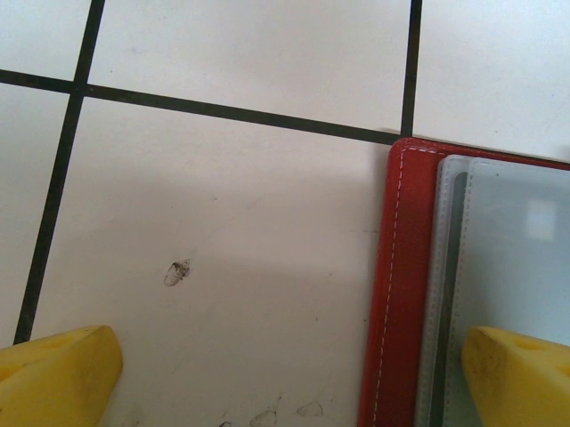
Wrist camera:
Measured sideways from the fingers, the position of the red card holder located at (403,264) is 3.3 cm to the right.
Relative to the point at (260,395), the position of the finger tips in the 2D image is higher.
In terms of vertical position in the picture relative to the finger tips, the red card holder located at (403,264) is further up.
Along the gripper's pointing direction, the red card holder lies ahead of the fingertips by 1.5 cm.
